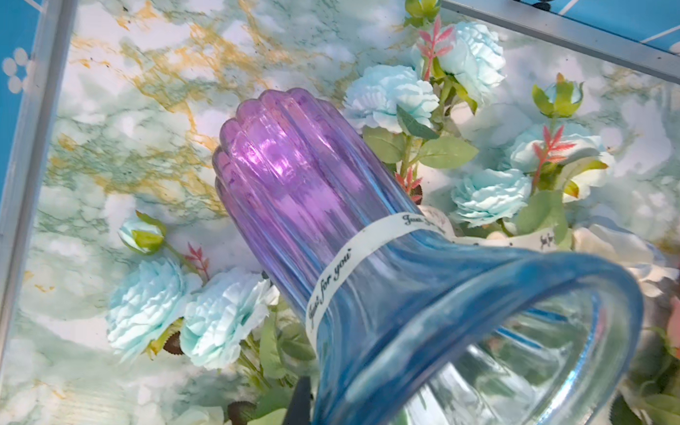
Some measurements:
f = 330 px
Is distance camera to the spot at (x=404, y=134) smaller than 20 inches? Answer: Yes.
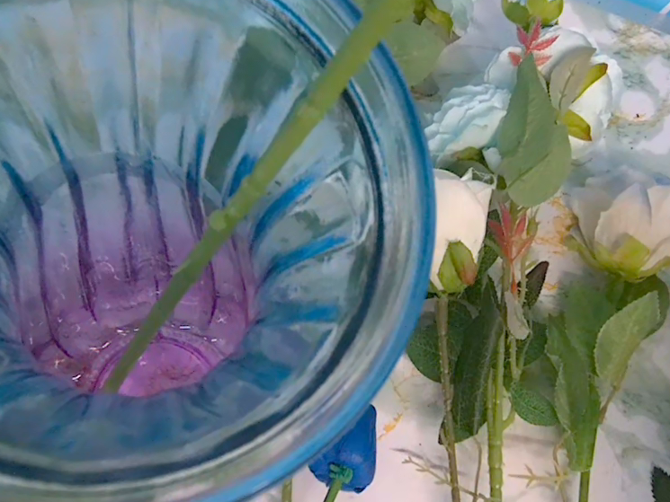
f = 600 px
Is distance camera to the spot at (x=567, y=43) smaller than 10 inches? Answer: No.
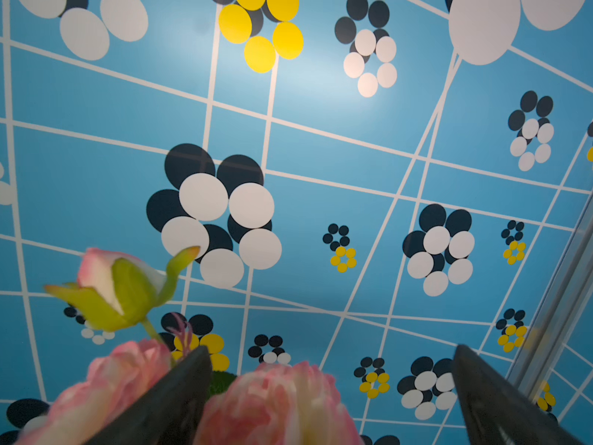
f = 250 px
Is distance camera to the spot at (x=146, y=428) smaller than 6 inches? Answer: Yes.
